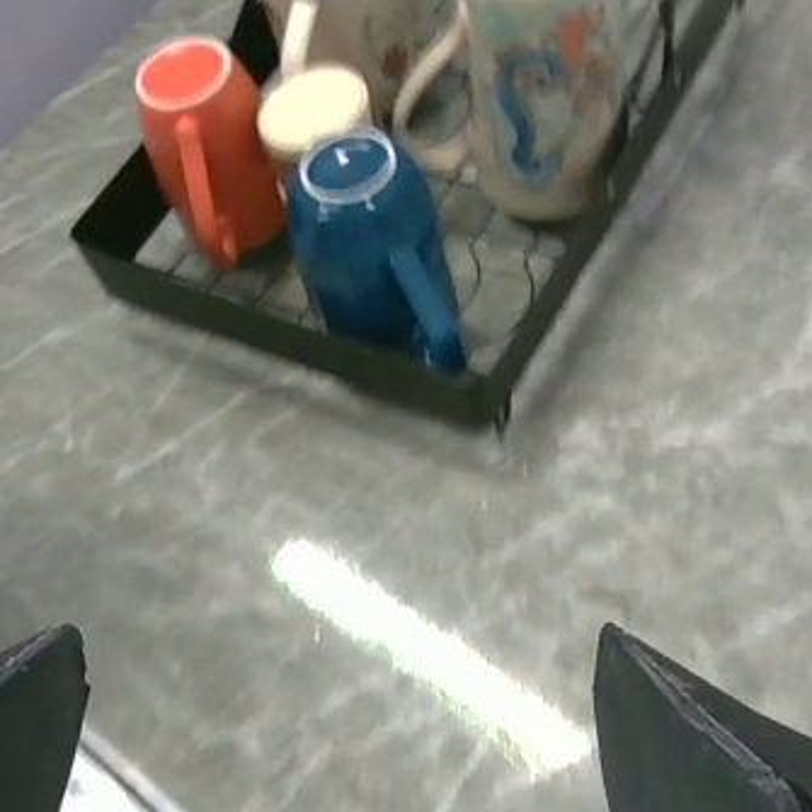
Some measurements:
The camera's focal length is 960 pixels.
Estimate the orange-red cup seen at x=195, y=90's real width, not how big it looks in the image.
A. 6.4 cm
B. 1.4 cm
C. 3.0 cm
A. 6.4 cm
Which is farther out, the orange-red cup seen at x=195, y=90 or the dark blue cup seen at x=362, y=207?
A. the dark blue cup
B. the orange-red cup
B. the orange-red cup
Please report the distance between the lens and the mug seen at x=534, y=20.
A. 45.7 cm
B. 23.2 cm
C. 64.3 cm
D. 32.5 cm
A. 45.7 cm
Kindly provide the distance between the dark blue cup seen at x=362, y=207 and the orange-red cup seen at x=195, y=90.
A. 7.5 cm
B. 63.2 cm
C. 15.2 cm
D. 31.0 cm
C. 15.2 cm
